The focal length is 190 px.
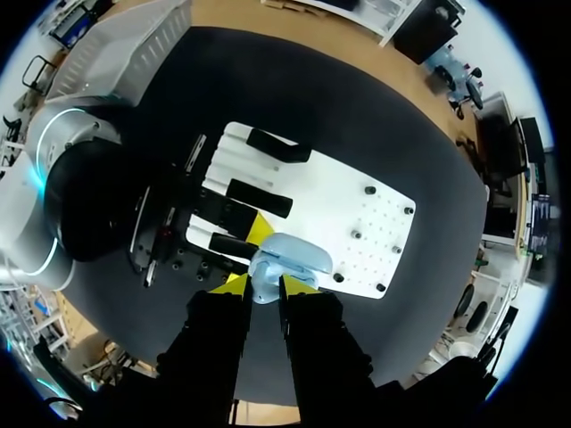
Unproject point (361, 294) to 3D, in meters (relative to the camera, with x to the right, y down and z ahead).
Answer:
(0.129, 0.126, 0.233)

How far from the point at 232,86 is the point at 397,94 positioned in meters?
0.278

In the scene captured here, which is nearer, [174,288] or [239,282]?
[239,282]

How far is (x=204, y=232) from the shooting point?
215 mm

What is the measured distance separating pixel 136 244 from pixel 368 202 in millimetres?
256

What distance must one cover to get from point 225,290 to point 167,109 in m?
0.255

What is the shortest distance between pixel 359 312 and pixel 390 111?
12.79 inches

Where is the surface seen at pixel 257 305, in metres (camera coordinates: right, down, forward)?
(-0.021, 0.130, 0.229)

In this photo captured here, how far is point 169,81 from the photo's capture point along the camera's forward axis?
0.209 m

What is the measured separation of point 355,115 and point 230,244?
0.786ft

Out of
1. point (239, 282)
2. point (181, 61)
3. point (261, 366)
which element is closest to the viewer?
point (239, 282)

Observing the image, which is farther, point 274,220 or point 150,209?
point 274,220

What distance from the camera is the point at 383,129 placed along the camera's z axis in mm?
232

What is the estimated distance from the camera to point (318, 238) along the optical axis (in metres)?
0.224

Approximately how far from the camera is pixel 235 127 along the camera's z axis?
0.213 metres

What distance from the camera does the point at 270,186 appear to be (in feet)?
0.714

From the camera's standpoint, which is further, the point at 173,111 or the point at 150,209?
the point at 173,111

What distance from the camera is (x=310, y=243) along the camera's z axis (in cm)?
11.0

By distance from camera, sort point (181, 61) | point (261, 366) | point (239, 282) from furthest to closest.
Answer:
point (261, 366)
point (181, 61)
point (239, 282)

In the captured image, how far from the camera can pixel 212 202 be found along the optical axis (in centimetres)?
12.3

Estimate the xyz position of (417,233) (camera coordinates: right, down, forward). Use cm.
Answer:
(23.5, 4.1, 24.2)

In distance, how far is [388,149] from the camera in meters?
0.234

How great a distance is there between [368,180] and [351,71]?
0.607 ft
